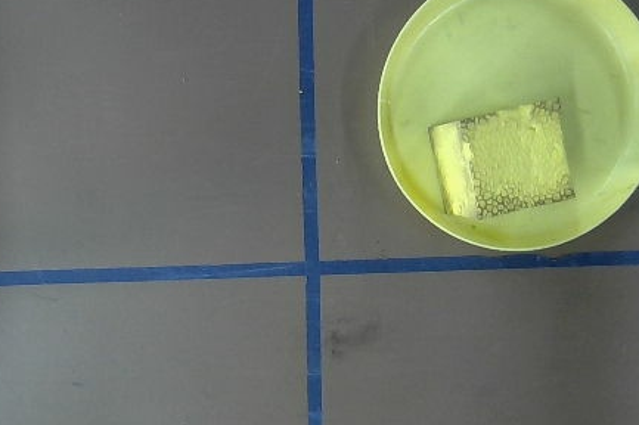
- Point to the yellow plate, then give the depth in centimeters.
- (436, 58), 45.2 cm
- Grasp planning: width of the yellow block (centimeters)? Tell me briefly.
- Close to 7.8 cm.
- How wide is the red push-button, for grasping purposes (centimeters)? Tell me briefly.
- I can't spot any red push-button.
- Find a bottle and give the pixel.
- No bottle in view, so I can't say.
